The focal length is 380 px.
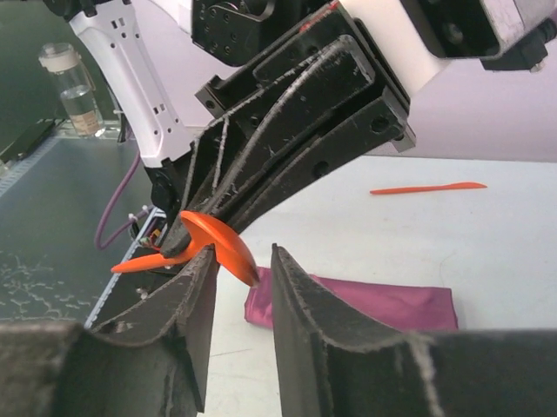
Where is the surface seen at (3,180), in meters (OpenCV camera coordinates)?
(-0.578, -0.059, 0.736)

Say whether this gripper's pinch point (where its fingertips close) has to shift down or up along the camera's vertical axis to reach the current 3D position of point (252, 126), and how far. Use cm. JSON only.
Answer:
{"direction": "up", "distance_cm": 6.0}

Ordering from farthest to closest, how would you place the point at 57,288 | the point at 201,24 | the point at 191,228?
1. the point at 57,288
2. the point at 201,24
3. the point at 191,228

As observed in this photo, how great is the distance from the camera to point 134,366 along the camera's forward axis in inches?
1.73

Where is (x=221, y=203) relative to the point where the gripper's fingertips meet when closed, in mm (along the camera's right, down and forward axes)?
(-12, -19, 22)

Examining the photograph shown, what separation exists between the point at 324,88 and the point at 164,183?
366mm

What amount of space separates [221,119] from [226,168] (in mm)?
31

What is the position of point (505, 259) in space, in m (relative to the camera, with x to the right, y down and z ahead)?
(0.307, 0.070, 0.535)

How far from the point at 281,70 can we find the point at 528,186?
620 mm

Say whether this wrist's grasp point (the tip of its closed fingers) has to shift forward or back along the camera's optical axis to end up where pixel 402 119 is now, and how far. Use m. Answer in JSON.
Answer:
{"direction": "forward", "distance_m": 0.022}

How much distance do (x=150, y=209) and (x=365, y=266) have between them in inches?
14.61

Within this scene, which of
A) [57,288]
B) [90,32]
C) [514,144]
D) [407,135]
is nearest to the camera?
[407,135]

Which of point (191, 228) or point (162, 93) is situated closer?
point (191, 228)

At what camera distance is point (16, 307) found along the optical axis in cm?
49.9

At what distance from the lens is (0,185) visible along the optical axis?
722mm

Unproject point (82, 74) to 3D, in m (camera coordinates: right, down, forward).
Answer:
(-0.426, -0.292, 0.778)

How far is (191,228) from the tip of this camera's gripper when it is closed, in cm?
2.6

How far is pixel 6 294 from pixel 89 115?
45.5 centimetres

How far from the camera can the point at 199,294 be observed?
9.5cm

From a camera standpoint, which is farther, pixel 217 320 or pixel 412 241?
pixel 412 241

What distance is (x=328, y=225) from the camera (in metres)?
0.60

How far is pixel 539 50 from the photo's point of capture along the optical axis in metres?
0.14

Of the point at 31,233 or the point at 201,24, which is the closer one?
the point at 201,24

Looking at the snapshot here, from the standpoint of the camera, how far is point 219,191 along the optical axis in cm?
17.5

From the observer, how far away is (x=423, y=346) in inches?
1.31

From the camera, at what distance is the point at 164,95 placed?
1.529ft

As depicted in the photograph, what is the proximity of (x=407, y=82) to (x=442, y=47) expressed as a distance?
1.9 cm
